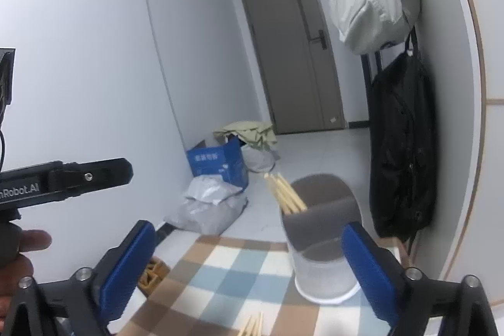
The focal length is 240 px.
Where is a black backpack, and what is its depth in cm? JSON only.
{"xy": [404, 144], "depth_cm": 41.1}
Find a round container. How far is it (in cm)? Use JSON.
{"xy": [324, 277], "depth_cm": 27.3}
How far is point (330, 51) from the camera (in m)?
2.22
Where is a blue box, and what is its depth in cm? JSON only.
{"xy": [224, 160], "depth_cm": 147.3}
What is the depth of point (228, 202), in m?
1.34
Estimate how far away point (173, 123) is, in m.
1.46
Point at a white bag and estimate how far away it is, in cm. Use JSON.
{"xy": [374, 1], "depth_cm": 30.5}
